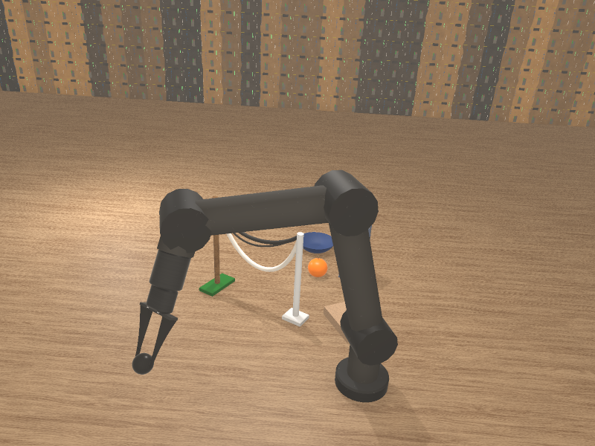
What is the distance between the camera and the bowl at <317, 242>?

1.82m

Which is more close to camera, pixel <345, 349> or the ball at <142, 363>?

the ball at <142, 363>

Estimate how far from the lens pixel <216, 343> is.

1.26m

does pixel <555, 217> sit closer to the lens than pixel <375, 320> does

no

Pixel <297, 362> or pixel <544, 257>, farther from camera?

pixel <544, 257>

